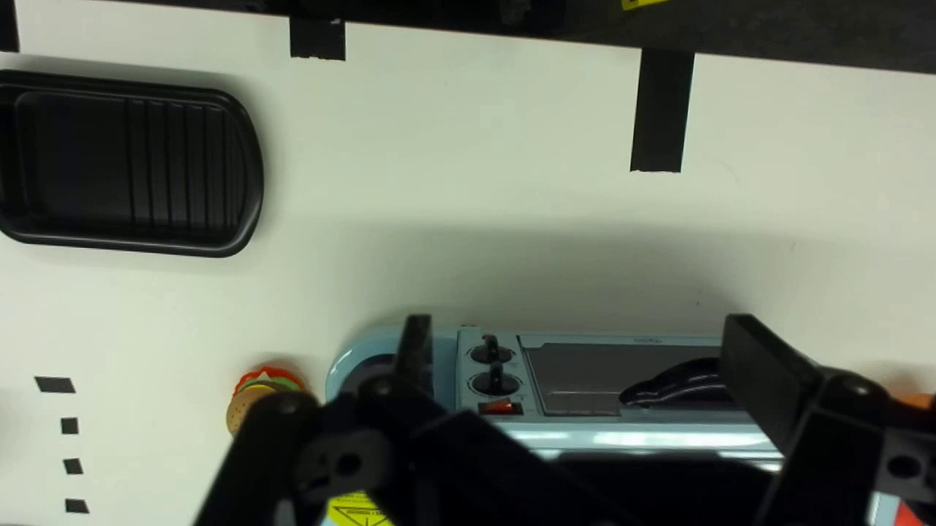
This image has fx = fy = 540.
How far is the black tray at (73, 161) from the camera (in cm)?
48.9
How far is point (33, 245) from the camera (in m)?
0.53
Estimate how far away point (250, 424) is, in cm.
10.3
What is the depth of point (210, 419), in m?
0.58
